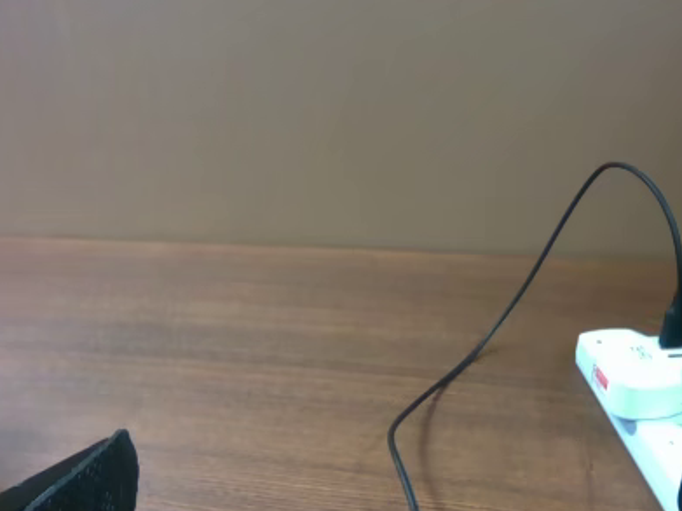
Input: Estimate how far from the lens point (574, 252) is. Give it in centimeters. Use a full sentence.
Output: Seen from the camera, point (574, 252) lies at a depth of 60 centimeters.
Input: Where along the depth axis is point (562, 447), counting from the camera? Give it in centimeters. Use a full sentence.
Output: Point (562, 447) is at a depth of 34 centimeters.
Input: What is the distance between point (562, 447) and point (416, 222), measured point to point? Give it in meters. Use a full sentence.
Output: The estimated distance from point (416, 222) to point (562, 447) is 0.33 meters.
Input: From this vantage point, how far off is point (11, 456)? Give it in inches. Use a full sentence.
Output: From the lens, point (11, 456) is about 15 inches away.
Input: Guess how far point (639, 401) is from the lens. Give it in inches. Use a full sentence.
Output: Point (639, 401) is at a depth of 12 inches.
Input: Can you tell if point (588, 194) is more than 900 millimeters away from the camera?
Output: No
